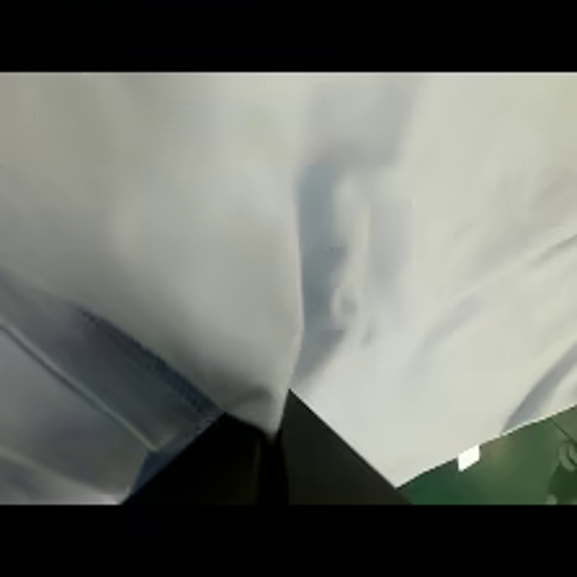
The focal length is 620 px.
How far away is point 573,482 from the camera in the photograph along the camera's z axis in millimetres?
331
